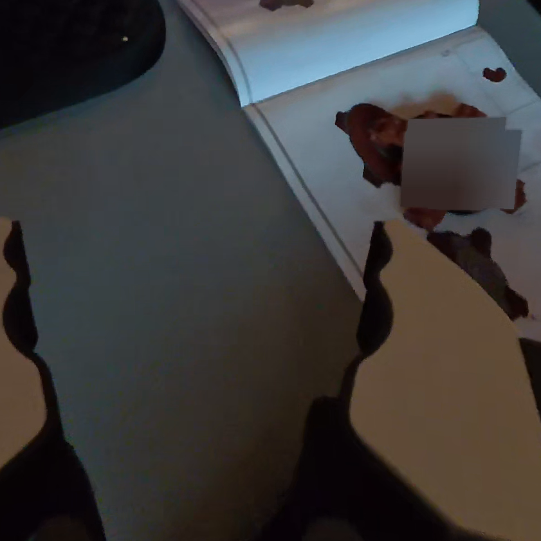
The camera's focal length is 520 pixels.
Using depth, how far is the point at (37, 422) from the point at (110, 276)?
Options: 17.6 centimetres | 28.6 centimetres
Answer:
17.6 centimetres
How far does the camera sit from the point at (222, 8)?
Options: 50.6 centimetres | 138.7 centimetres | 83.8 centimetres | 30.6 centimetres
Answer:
30.6 centimetres
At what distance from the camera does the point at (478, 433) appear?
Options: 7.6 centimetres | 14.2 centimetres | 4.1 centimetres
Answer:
7.6 centimetres
